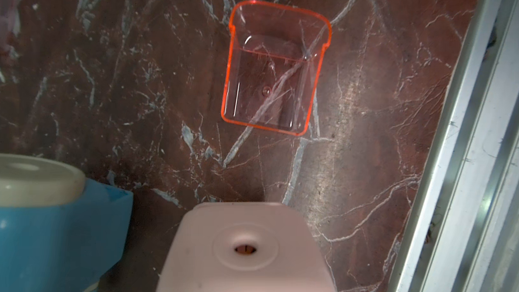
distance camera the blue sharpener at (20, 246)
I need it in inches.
3.3 in

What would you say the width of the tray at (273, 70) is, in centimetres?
6.4 cm

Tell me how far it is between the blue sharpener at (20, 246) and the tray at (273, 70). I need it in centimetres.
15.7 cm

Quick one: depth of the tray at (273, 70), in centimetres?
15.0 cm

